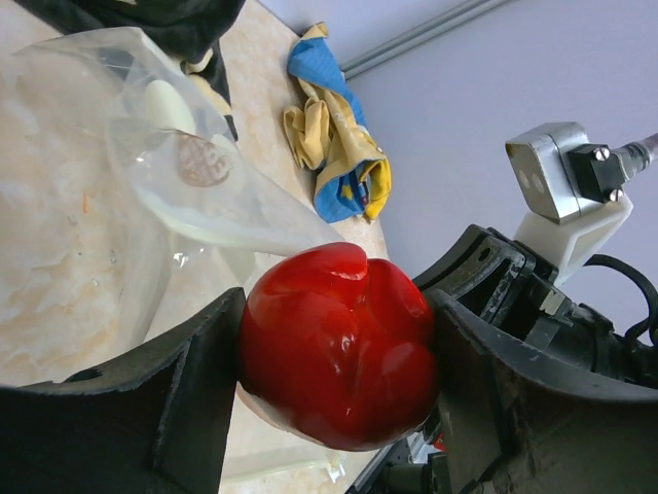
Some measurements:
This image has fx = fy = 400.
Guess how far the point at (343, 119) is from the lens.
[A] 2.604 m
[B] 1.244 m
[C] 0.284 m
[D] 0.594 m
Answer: [D] 0.594 m
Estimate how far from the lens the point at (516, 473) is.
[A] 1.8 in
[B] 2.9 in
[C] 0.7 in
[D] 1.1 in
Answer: [B] 2.9 in
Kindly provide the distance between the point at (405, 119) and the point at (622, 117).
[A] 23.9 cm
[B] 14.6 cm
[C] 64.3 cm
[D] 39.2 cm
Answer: [D] 39.2 cm
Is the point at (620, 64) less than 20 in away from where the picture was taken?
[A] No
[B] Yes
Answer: [A] No
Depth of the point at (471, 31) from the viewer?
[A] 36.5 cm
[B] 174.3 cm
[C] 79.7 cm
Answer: [C] 79.7 cm
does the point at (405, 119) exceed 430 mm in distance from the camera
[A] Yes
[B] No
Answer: [A] Yes
